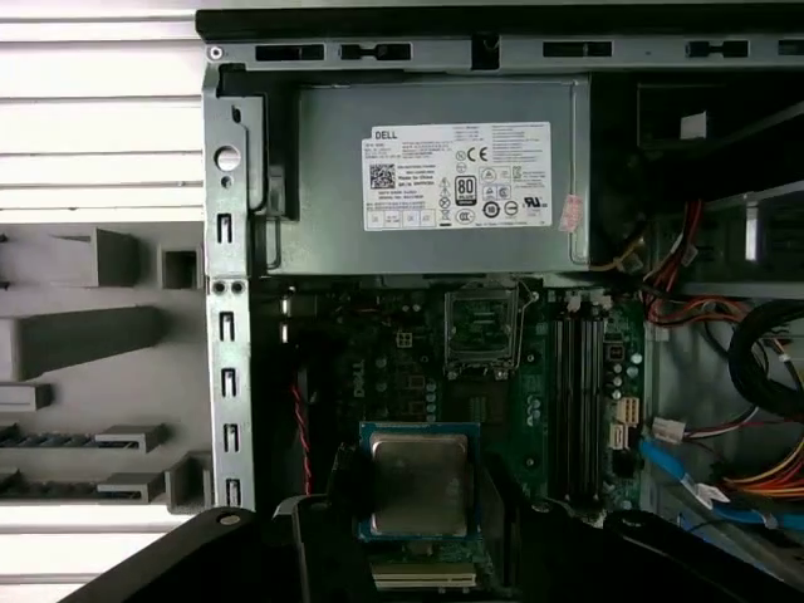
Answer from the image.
The grey power supply at (440, 175): how long (cm)?
12
For my lab report, what is the width of the grey power supply at (440, 175) (cm)?
8
how far the cpu at (420, 483) from the grey power supply at (440, 175)
[cm]
12
Which is at a greater distance from the camera, the grey power supply at (440, 175) or the cpu at (420, 483)?
grey power supply
